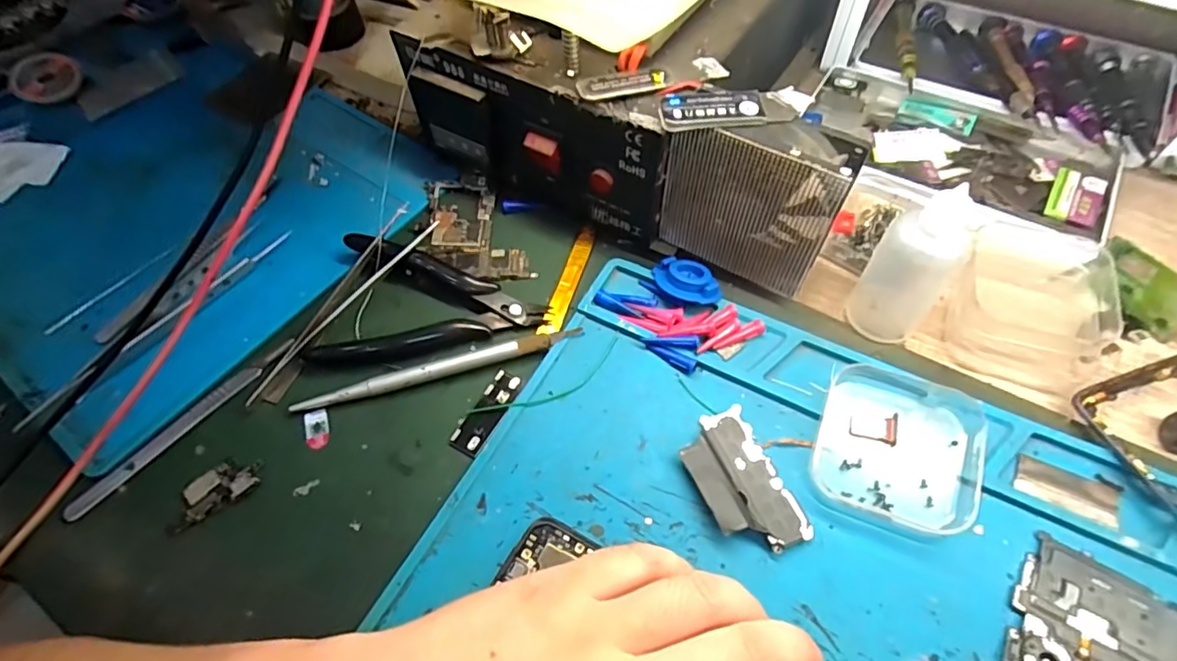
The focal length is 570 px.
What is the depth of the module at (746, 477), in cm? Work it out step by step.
Opposite edges: (700, 418), (780, 550)
True span across the view ~ 6.6 cm
Span in the image = sqrt((780 - 700)**2 + (550 - 418)**2) = 154 px
Distance from the camera = focal length * true span / span in the image = 570 * 6.6 / 154 = 24.4 cm
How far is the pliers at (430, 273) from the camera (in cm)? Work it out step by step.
Opposite edges: (344, 241), (545, 309)
True span across the view ~ 10.9 cm
Span in the image = sqrt((545 - 344)**2 + (309 - 241)**2) = 212 px
Distance from the camera = focal length * true span / span in the image = 570 * 10.9 / 212 = 29.3 cm
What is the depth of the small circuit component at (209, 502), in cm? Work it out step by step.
Opposite edges: (168, 528), (258, 476)
True span across the view ~ 4.7 cm
Span in the image = sqrt((258 - 168)**2 + (528 - 476)**2) = 104 px
Distance from the camera = focal length * true span / span in the image = 570 * 4.7 / 104 = 25.8 cm
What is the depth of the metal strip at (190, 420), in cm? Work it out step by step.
Opposite edges: (63, 519), (292, 339)
True span across the view ~ 14.1 cm
Span in the image = sqrt((292 - 63)**2 + (519 - 339)**2) = 291 px
Distance from the camera = focal length * true span / span in the image = 570 * 14.1 / 291 = 27.6 cm
